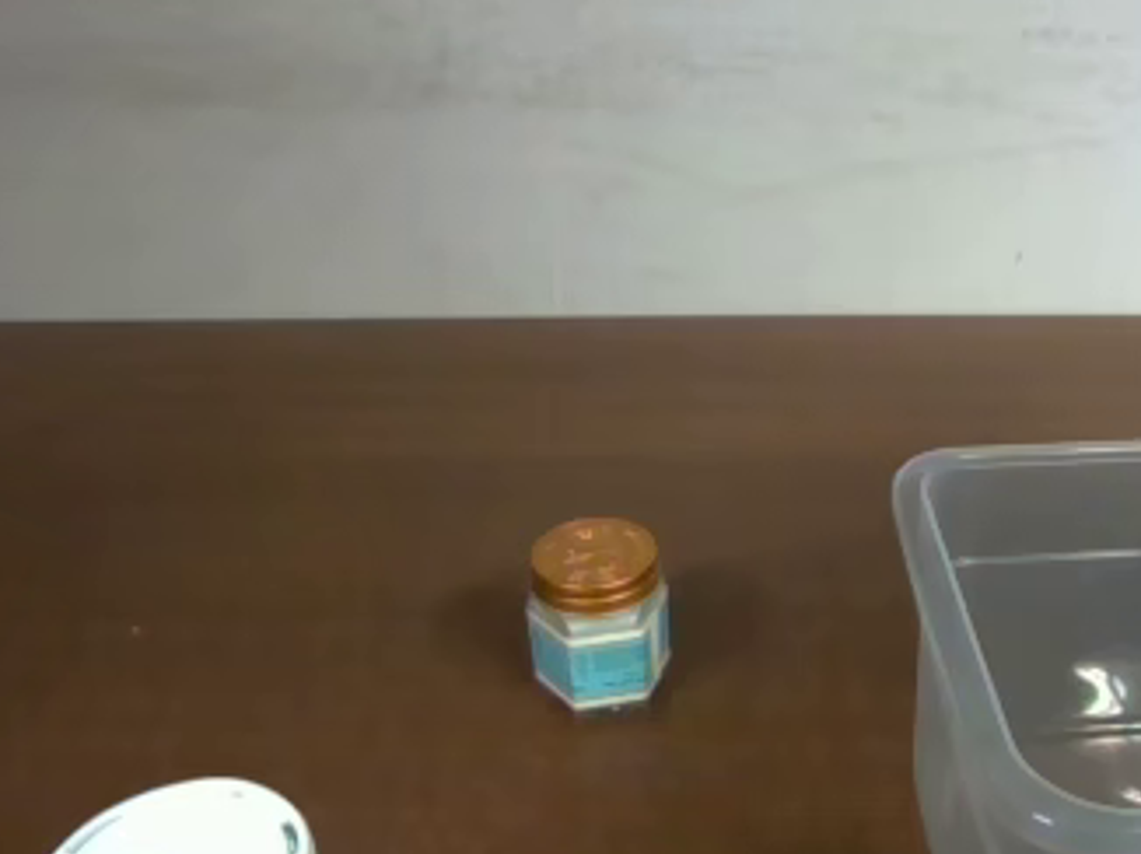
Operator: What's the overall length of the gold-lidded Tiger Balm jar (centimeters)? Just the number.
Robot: 5.9
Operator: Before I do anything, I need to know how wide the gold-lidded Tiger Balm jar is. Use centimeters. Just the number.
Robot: 4.1
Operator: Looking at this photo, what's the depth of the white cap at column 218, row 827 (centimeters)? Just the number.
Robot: 16.3
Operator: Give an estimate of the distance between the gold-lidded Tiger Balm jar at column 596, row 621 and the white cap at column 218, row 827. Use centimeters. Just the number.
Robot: 18.1
